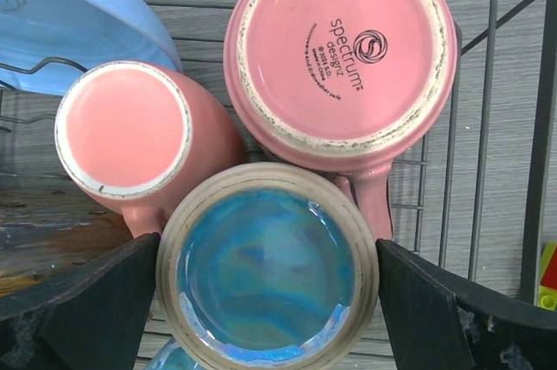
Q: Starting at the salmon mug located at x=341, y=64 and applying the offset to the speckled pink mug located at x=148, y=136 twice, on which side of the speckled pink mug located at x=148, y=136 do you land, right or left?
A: left
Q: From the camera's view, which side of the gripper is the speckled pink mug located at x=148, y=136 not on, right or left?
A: right
